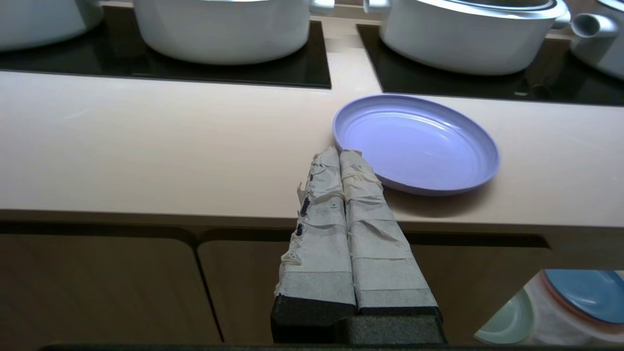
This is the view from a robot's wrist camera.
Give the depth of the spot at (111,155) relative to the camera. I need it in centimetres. 36 cm
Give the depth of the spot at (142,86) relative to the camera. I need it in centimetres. 47 cm
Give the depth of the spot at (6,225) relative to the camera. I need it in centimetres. 32 cm
